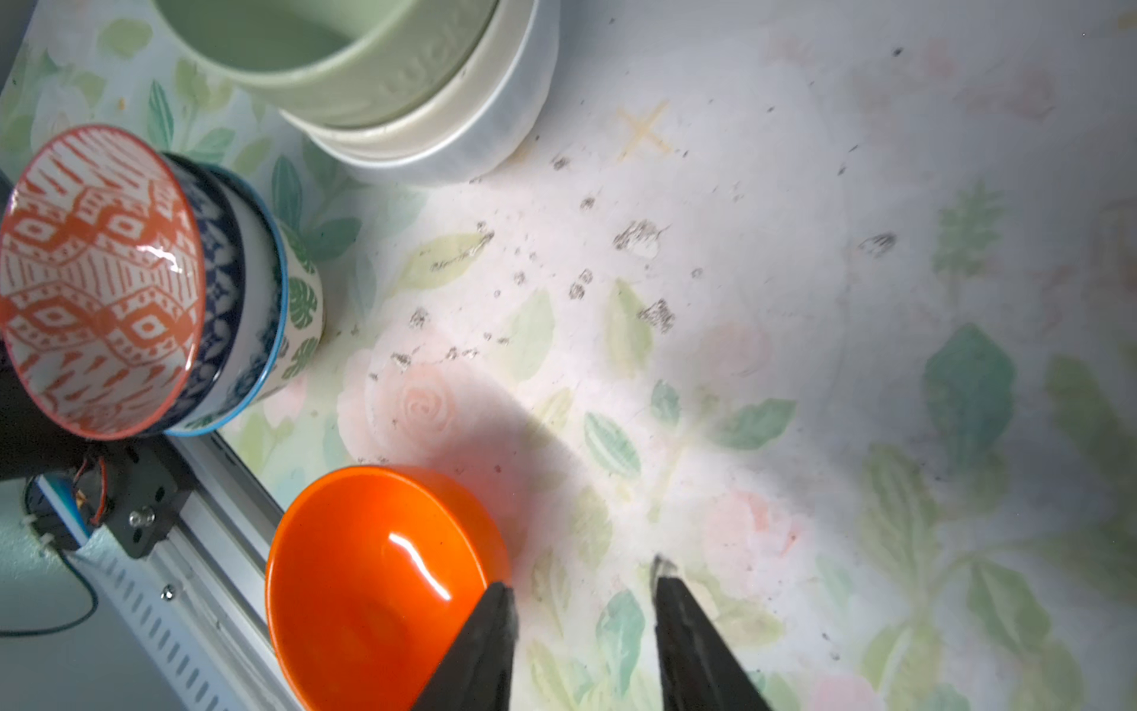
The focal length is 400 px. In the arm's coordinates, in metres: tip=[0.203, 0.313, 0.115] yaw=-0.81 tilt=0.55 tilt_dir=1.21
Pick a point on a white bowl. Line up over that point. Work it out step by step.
White bowl: pixel (468, 154)
Spot straight below the gripper: (628, 484)
Error right in the image ≈ -0.053 m
Error up in the image ≈ 0.127 m
Image right, in the arm's axes = (cos(yaw), sin(yaw)) = (cos(-0.81), sin(-0.81)) = (0.689, -0.724)
Image up, in the arm's axes = (-sin(yaw), cos(yaw)) = (0.724, 0.689)
Move = error right × image right + error up × image up = -0.053 × (0.689, -0.724) + 0.127 × (0.724, 0.689) = (0.055, 0.126) m
New position = tip + move = (0.203, 0.313) + (0.055, 0.126) = (0.258, 0.439) m
Length of the move = √(0.055² + 0.126²) = 0.137 m
Lined up before the move (within 0.02 m)? 0.137 ≥ 0.02, so no
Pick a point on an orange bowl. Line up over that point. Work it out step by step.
Orange bowl: pixel (388, 554)
Spot straight below the gripper: (628, 484)
Error right in the image ≈ -0.127 m
Error up in the image ≈ -0.041 m
Image right, in the arm's axes = (cos(yaw), sin(yaw)) = (cos(-0.81), sin(-0.81)) = (0.689, -0.724)
Image up, in the arm's axes = (-sin(yaw), cos(yaw)) = (0.724, 0.689)
Move = error right × image right + error up × image up = -0.127 × (0.689, -0.724) + (-0.041) × (0.724, 0.689) = (-0.117, 0.064) m
New position = tip + move = (0.203, 0.313) + (-0.117, 0.064) = (0.086, 0.377) m
Length of the move = √((-0.117)² + 0.064²) = 0.133 m
Lined up before the move (within 0.02 m)? 0.133 ≥ 0.02, so no
